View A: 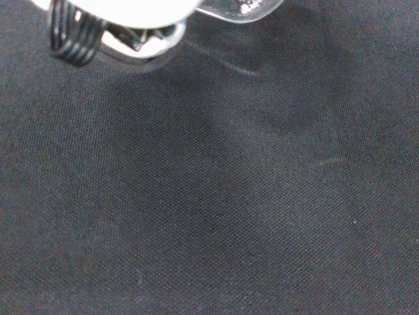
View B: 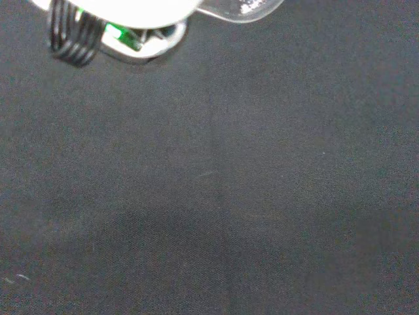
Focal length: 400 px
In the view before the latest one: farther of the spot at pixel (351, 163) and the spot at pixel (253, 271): The spot at pixel (351, 163)
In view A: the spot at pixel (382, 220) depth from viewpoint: 12.8 cm
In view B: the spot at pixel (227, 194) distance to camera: 22.2 cm
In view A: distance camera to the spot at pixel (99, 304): 10.3 cm
